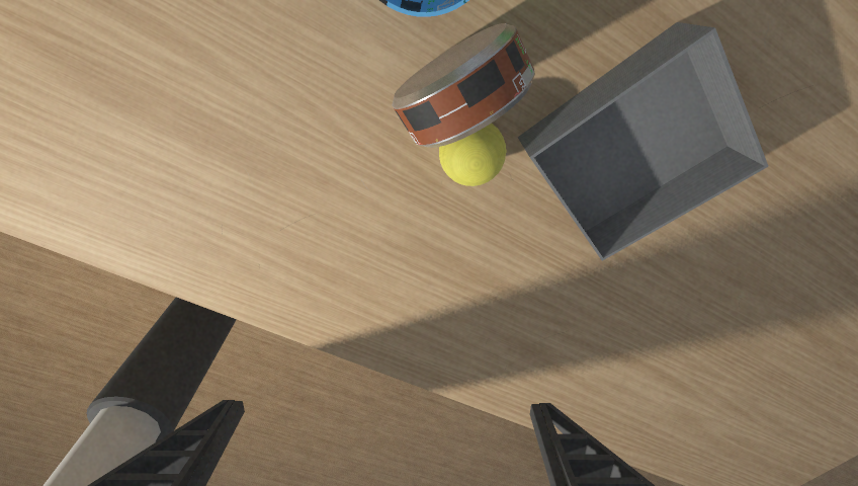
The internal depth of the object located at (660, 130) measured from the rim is 42 mm.
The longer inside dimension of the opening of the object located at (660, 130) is 121 mm.
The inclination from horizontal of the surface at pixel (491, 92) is 18°.
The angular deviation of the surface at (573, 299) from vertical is 90°.
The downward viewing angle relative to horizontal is 58°.
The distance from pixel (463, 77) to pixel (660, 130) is 185 mm.
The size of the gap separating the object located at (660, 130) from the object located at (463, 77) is 43 mm.
